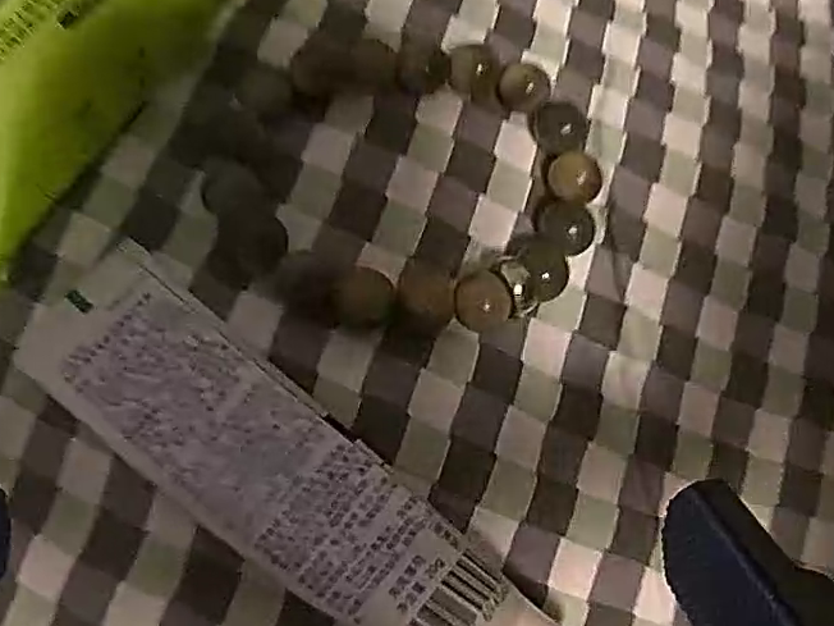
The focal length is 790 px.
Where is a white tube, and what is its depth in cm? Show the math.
Pixel: (241, 430)
Endpoints: (248, 564), (356, 441)
Size in the image = sqrt((356 - 248)^2 + (564 - 441)^2) = 164 px
Physical size: about 3.0 cm
Depth = focal length * physical size / size in the image = 790 * 3.0 / 164 = 14.5 cm
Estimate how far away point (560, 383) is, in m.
0.153
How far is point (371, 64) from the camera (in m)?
0.170
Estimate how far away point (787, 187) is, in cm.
17.0
